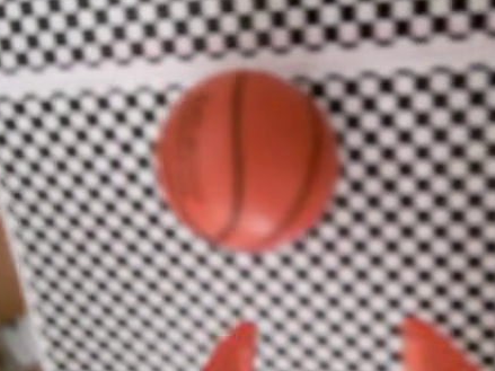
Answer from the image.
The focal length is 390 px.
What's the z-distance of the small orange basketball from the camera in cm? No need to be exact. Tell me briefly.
Along the camera's viewing axis, the small orange basketball is 11 centimeters out.

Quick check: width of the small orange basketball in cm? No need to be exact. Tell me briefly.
The small orange basketball is approximately 5 centimeters in width.

